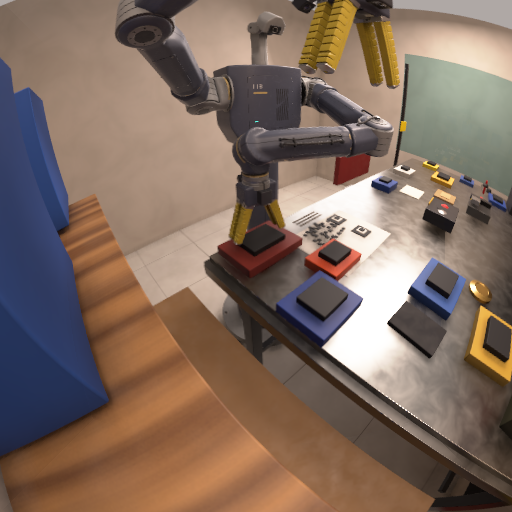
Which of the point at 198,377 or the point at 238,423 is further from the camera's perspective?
the point at 198,377

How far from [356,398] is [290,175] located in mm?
3116

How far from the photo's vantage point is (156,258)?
2.051m

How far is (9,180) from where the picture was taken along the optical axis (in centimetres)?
8.6

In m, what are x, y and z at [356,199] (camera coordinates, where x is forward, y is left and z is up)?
(0.942, -0.425, 0.239)

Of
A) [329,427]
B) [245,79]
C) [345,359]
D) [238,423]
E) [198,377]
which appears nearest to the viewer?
[238,423]

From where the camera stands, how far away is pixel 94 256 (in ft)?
0.781

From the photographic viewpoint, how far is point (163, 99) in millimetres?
1632

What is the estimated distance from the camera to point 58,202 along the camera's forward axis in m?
0.263

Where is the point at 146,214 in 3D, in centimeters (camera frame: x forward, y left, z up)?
(206.8, 102.0, 38.7)

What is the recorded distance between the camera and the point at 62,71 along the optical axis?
0.959 meters

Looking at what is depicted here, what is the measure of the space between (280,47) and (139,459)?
10.319 feet

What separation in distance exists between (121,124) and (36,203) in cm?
192.2

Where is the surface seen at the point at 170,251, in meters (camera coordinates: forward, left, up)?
(2.125, 0.787, 0.041)

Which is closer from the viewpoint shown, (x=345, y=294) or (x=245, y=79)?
(x=345, y=294)

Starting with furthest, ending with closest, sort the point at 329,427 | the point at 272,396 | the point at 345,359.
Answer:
the point at 272,396 → the point at 329,427 → the point at 345,359

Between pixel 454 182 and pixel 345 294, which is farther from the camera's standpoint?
pixel 454 182

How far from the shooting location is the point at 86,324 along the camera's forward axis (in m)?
0.164

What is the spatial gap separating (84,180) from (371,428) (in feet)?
8.293

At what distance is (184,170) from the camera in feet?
6.965

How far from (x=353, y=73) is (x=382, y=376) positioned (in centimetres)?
327.4

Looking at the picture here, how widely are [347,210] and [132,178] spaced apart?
177.1cm

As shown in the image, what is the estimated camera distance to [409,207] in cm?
89.4
